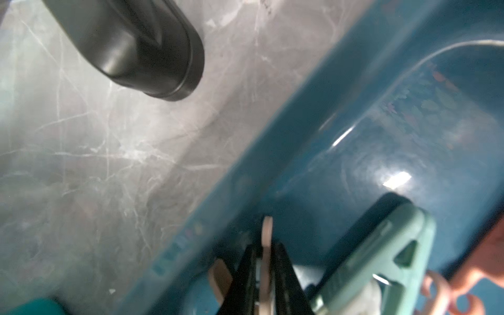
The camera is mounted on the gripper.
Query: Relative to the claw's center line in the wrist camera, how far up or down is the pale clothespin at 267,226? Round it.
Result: up 0.02 m
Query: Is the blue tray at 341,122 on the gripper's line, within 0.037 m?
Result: no
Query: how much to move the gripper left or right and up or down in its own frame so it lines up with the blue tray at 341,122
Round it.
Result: right 0.04 m / up 0.06 m
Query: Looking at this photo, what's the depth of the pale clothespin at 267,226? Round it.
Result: 0.09 m
